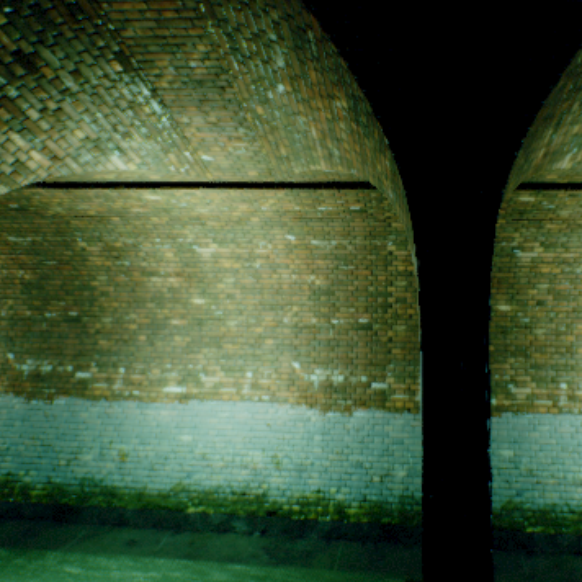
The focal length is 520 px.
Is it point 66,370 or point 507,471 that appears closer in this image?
point 507,471

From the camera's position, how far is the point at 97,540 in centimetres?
812

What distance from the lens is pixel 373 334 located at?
8478mm

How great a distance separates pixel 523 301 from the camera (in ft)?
25.6

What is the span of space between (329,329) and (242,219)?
7.44 feet

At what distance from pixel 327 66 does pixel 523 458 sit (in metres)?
6.42

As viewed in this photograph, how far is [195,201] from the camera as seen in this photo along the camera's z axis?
7.45 metres

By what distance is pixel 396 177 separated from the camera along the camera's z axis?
396cm

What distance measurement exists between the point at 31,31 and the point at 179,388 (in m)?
5.83

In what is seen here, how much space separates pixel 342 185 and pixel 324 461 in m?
4.27

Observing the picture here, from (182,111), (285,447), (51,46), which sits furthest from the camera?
(285,447)

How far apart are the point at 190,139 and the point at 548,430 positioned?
21.4 feet

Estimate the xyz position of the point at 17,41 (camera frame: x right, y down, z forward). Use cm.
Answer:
(-226, -211, 468)

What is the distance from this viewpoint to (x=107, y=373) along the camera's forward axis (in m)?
9.44

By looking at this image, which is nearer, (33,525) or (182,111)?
(182,111)

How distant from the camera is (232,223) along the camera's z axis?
8.10 meters

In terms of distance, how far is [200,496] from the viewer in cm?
848

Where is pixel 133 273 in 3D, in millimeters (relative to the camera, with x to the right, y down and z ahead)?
(-2553, -310, 9184)

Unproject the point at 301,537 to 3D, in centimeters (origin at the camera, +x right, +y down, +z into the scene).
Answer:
(21, 354, 782)

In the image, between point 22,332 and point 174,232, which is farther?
point 22,332

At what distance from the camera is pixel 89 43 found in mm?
4848

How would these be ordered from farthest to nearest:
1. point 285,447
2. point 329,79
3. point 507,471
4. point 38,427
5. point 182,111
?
point 38,427 → point 285,447 → point 507,471 → point 182,111 → point 329,79

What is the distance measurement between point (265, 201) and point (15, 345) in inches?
219
